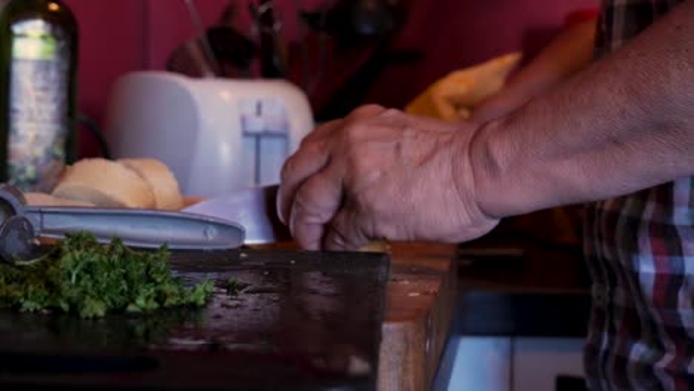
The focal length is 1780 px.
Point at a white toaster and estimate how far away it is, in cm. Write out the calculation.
Location: (208, 128)
Edge pixels: (107, 117), (303, 136)
Span in pixels = sqrt((303 - 107)**2 + (136 - 117)**2) = 197 px
Real span ~ 24.4 cm
Depth = focal length * real span / span in pixels = 1780 * 24.4 / 197 = 220.5 cm
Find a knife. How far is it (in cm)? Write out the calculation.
Location: (248, 214)
Edge pixels: (183, 209), (288, 228)
Span in pixels = sqrt((288 - 183)**2 + (228 - 209)**2) = 107 px
Real span ~ 10.3 cm
Depth = focal length * real span / span in pixels = 1780 * 10.3 / 107 = 171.3 cm
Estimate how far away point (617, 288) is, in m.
1.75
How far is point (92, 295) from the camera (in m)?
1.21
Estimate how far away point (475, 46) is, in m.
2.93
